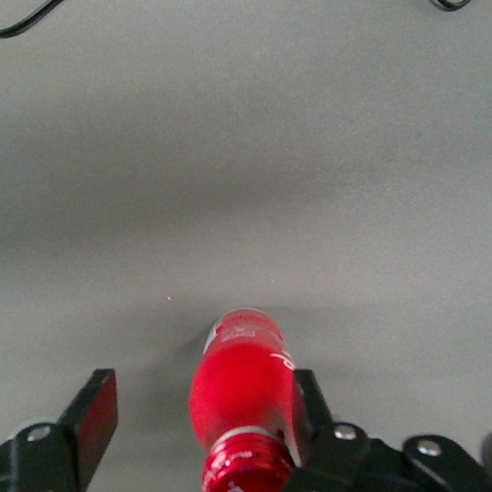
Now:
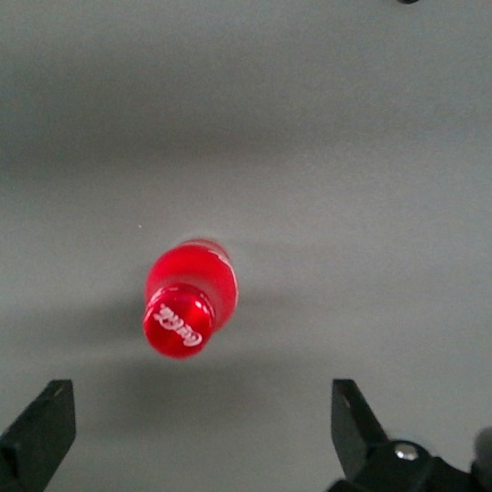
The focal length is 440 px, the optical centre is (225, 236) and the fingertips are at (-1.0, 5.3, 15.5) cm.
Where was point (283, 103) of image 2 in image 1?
[320, 141]
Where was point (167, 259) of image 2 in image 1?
[215, 371]
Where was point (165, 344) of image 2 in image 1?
out of view
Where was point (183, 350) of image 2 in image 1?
out of view
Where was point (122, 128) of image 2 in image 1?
[138, 188]
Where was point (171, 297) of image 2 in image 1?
[234, 467]
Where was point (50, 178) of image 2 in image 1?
[64, 253]
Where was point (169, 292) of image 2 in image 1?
[231, 459]
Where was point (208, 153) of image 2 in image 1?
[239, 207]
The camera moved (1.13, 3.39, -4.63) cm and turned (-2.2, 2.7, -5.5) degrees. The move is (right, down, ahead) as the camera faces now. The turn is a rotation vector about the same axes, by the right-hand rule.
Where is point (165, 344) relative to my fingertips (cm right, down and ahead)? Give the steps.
Match in image 1: out of view, so can't triangulate
Estimated depth ≈ 16.7 cm
Right of the camera = (x − centre x) × depth / focal length = (165 − 225) × 16.7 / 440 = -2.3 cm
Down from the camera = (y − centre y) × depth / focal length = (344 − 236) × 16.7 / 440 = 4.1 cm
From the fingertips = (right, down, depth) − fingertips = (-2.3, 4.1, 16.7) − (-1.0, 5.3, 15.5) = (-1.3, -1.2, 1.2) cm
Would the fingertips close on that exact spot? maybe
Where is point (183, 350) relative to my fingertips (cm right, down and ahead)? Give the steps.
Match in image 1: out of view, so can't triangulate
Estimated depth ≈ 16.7 cm
Right of the camera = (x − centre x) × depth / focal length = (183 − 225) × 16.7 / 440 = -1.6 cm
Down from the camera = (y − centre y) × depth / focal length = (350 − 236) × 16.7 / 440 = 4.3 cm
From the fingertips = (right, down, depth) − fingertips = (-1.6, 4.3, 16.7) − (-1.0, 5.3, 15.5) = (-0.6, -1.0, 1.2) cm
Would the fingertips close on that exact spot? maybe
